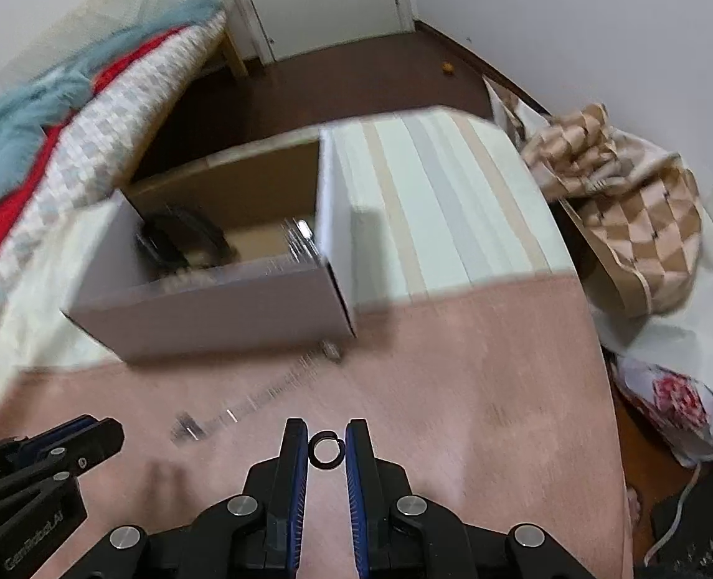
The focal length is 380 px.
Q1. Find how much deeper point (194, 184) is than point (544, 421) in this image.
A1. 3.6in

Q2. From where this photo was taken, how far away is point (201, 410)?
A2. 8.4in

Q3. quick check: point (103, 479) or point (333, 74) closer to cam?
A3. Point (103, 479)

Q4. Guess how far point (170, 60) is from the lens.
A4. 37.3in

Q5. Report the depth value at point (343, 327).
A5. 8.5in

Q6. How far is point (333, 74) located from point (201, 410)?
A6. 71.5in

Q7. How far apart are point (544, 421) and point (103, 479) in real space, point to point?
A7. 10.8in

